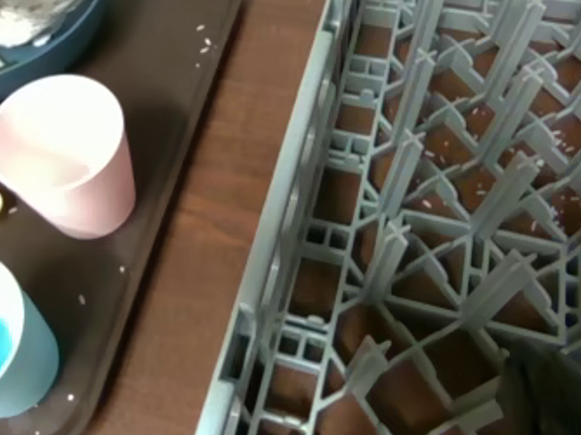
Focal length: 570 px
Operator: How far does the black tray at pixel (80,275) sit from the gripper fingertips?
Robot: I'd put it at 26.9 centimeters.
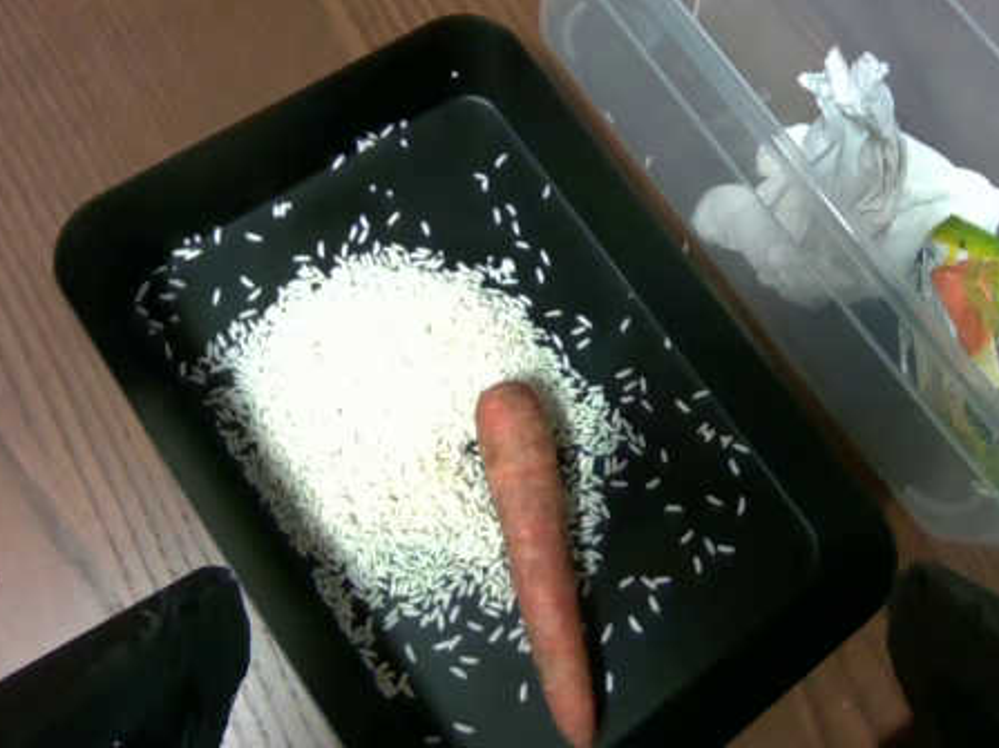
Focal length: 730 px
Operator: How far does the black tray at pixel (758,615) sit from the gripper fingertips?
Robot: I'd put it at 20.9 centimeters.
